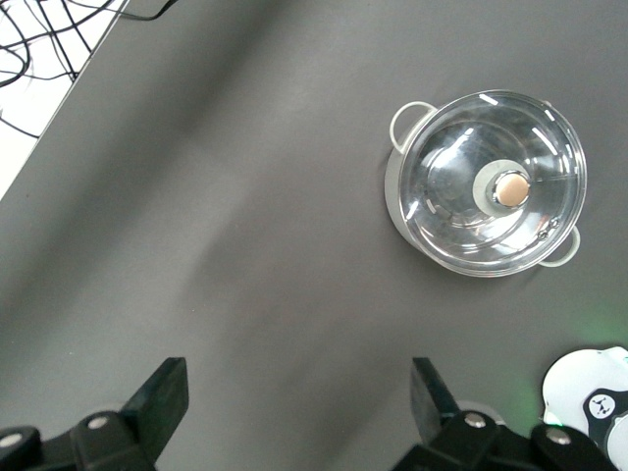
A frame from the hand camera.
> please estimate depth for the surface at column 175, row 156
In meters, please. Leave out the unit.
0.623
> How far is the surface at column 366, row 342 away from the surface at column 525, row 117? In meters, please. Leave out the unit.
0.426
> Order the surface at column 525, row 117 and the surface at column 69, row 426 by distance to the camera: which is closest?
surface at column 525, row 117
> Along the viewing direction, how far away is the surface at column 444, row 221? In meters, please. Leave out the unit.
0.588
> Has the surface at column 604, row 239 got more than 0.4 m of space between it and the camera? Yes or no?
Yes.
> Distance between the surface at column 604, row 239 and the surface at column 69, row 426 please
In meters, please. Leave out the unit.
1.012
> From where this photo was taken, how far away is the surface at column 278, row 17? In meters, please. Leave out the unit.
0.584
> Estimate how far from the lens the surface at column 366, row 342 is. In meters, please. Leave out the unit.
0.664
